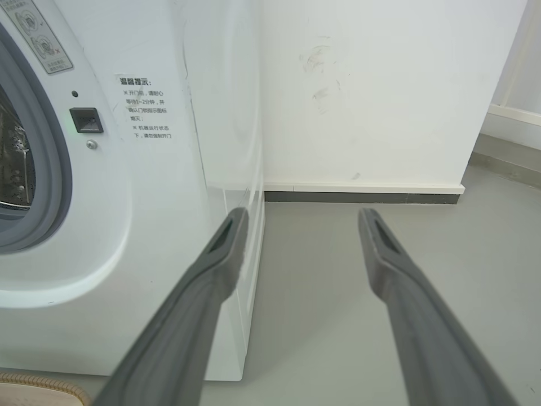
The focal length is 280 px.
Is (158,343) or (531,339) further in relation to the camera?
(531,339)

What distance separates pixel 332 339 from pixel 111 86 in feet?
1.896

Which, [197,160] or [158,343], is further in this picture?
[197,160]

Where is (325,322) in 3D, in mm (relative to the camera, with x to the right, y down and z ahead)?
(122, 265, 614)

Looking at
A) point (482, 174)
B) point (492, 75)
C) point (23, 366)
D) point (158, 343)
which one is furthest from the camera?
point (482, 174)

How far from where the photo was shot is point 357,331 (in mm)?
588

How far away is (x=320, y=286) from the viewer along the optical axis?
2.287 feet

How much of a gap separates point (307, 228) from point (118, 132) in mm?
702

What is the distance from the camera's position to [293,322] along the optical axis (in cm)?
62.1

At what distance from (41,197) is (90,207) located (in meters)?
0.049

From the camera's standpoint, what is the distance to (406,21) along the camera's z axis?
671 millimetres

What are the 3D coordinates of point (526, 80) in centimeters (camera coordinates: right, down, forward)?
(111.5, -53.6, 107.6)

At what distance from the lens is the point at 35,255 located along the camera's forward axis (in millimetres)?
374

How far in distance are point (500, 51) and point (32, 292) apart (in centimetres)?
112.8

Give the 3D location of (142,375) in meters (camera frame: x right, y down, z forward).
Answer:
(-0.026, 0.036, 0.060)

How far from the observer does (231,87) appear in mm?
370

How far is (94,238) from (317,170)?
27.86 inches

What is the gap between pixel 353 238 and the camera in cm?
83.2

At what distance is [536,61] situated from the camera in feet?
3.355

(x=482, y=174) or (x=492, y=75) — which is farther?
(x=482, y=174)

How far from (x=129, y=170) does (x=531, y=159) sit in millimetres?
1502

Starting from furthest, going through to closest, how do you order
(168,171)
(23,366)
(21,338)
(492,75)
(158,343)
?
(492,75) > (23,366) > (21,338) > (168,171) > (158,343)

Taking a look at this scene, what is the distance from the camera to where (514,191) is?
0.988m
